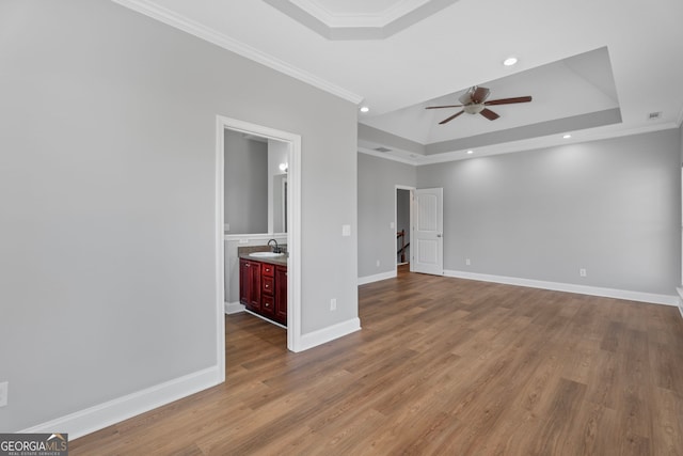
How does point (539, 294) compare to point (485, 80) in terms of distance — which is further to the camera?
point (539, 294)

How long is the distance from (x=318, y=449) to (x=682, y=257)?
598cm

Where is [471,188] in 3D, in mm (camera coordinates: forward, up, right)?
(6762, 905, 2973)

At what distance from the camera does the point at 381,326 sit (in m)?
3.83

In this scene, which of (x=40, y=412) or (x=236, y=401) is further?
(x=236, y=401)

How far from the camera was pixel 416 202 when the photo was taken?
25.3ft

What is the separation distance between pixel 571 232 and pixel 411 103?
4.14 metres

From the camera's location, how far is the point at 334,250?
340cm

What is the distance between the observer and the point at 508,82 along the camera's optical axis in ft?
16.1

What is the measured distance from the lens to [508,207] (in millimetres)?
6227

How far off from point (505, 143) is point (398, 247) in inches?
190

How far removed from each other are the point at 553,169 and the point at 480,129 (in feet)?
5.06

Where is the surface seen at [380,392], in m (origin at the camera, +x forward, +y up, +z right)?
(2.34, -1.31, 0.31)

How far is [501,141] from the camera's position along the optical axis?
5773mm

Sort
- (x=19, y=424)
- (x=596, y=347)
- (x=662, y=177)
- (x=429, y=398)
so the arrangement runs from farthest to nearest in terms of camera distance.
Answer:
(x=662, y=177)
(x=596, y=347)
(x=429, y=398)
(x=19, y=424)

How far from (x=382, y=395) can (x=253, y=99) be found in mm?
2721

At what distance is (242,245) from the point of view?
453 cm

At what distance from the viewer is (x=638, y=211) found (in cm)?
486

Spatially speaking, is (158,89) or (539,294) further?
(539,294)

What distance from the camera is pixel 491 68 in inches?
116

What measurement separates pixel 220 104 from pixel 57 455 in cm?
251

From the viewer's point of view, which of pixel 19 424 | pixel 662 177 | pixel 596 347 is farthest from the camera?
pixel 662 177

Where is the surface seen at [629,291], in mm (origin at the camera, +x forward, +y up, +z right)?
(4977, -1063, 4854)
